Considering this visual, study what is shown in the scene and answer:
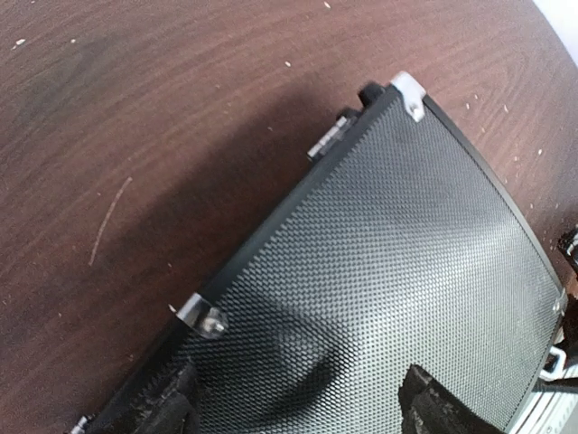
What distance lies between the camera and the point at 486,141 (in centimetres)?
23.3

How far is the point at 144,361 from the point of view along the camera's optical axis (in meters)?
0.092

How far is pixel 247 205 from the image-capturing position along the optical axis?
171 mm

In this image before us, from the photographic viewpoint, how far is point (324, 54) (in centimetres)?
19.7

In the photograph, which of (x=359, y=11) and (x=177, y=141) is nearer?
(x=177, y=141)

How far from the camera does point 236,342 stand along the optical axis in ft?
0.333

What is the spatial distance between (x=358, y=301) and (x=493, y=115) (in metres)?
0.252

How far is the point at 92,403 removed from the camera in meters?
0.132

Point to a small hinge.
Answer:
[330, 139]

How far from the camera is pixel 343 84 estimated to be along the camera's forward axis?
198mm

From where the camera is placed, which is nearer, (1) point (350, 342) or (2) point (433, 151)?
(1) point (350, 342)

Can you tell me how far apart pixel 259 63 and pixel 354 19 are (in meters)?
0.100

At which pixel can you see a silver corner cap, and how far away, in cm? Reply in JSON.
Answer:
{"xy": [408, 90], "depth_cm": 13.4}

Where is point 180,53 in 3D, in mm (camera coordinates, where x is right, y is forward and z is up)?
(-77, 170, 114)

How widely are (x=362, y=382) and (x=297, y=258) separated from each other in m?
0.059

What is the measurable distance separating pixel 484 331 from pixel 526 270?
0.051 meters

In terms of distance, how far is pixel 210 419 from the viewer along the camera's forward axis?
9.4cm

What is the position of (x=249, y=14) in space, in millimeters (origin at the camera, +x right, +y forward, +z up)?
(-35, 186, 157)
